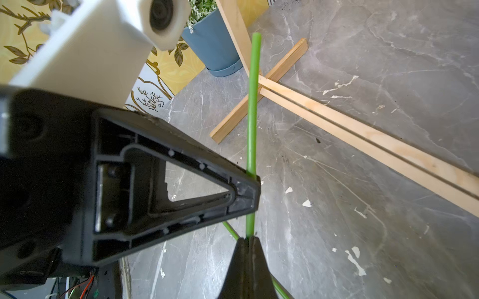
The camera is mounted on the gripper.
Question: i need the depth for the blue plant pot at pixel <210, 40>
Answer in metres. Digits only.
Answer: 0.348

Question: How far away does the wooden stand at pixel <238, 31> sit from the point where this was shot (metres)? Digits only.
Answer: 0.252

